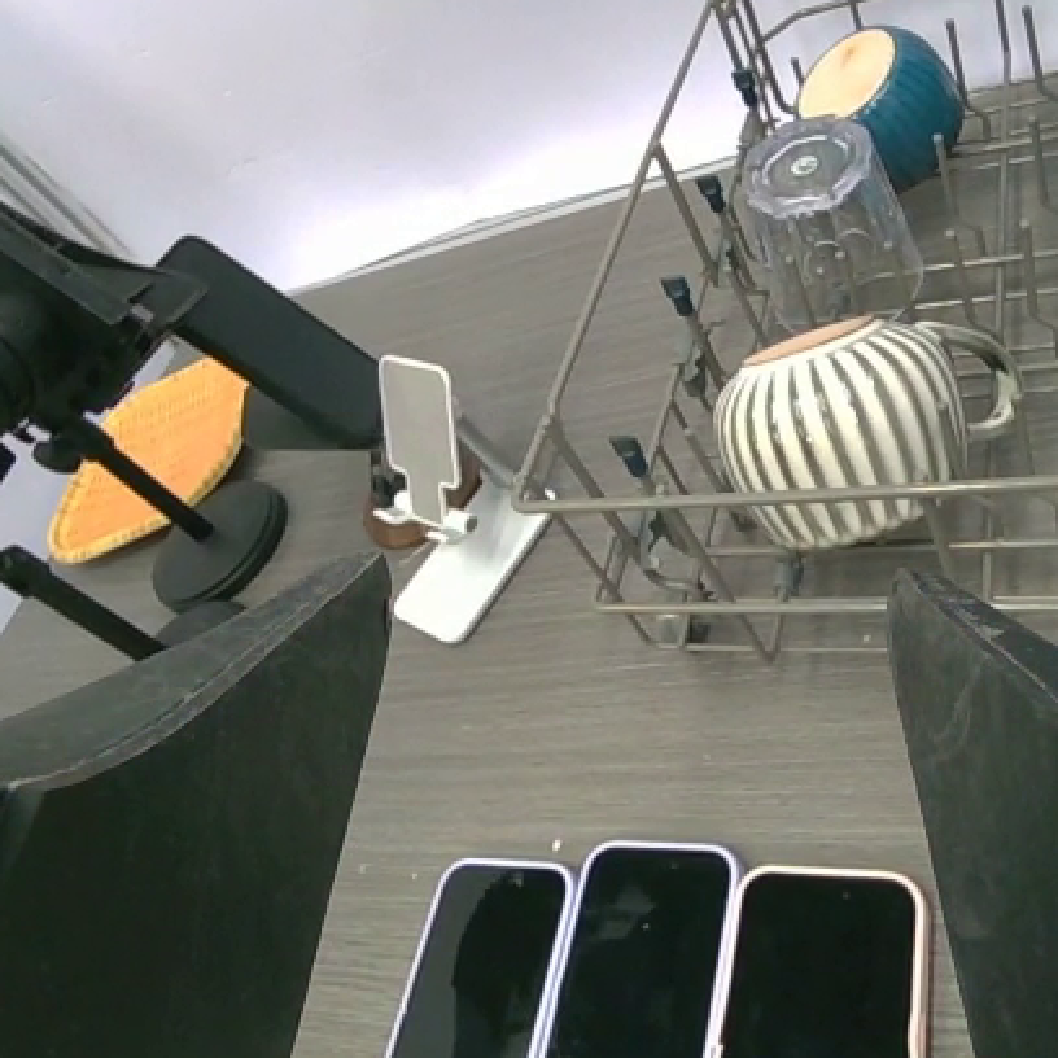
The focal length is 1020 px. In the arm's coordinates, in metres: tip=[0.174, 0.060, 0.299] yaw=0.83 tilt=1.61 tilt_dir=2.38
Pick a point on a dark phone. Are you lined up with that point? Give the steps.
Dark phone: pixel (823, 965)
Spot straight below the gripper: (1027, 1041)
Error right in the image ≈ -0.065 m
Error up in the image ≈ 0.030 m
Image right, in the arm's axes = (cos(yaw), sin(yaw)) = (cos(0.83), sin(0.83)) = (0.675, 0.738)
Image up, in the arm's axes = (-sin(yaw), cos(yaw)) = (-0.738, 0.675)
Move = error right × image right + error up × image up = -0.065 × (0.675, 0.738) + 0.030 × (-0.738, 0.675) = (-0.066, -0.028) m
Goal = tip + move = (0.174, 0.060) + (-0.066, -0.028) = (0.108, 0.032) m
Distance to move = √((-0.066)² + (-0.028)²) = 0.072 m
Lined up (within 0.02 m)? 0.072 ≥ 0.02, so no
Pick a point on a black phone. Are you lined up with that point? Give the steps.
Black phone: pixel (483, 968)
Spot straight below the gripper: (1027, 1041)
Error right in the image ≈ -0.217 m
Error up in the image ≈ 0.047 m
Image right, in the arm's axes = (cos(yaw), sin(yaw)) = (cos(0.83), sin(0.83)) = (0.675, 0.738)
Image up, in the arm's axes = (-sin(yaw), cos(yaw)) = (-0.738, 0.675)
Move = error right × image right + error up × image up = -0.217 × (0.675, 0.738) + 0.047 × (-0.738, 0.675) = (-0.181, -0.128) m
Goal = tip + move = (0.174, 0.060) + (-0.181, -0.128) = (-0.007, -0.068) m
Distance to move = √((-0.181)² + (-0.128)²) = 0.222 m
Lined up (within 0.02 m)? 0.222 ≥ 0.02, so no
